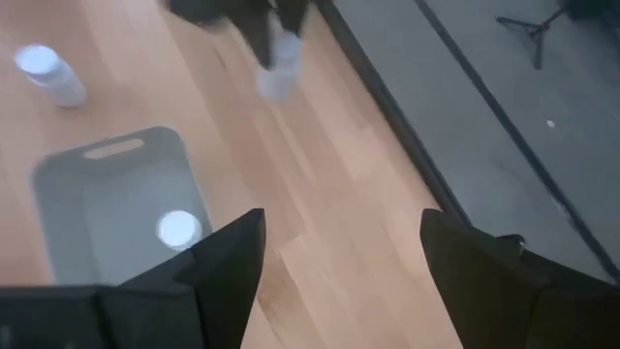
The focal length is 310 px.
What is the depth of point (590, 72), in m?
2.02
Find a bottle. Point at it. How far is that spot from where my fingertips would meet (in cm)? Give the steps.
Where the fingertips would meet: at (341, 227), depth ≈ 10.9 cm
Bottle: at (48, 71), depth ≈ 33.6 cm
Forward = object depth - fingertip depth = 33.6 - 10.9 = 22.7 cm
Right of the fingertips ≈ -29.4 cm
Down from the fingertips ≈ -12.9 cm
Straight-line distance = √(forward² + right² + down²) = √(22.7² + (-29.4)² + (-12.9)²) = 39.3 cm
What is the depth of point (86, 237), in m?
0.36
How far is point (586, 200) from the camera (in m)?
1.70
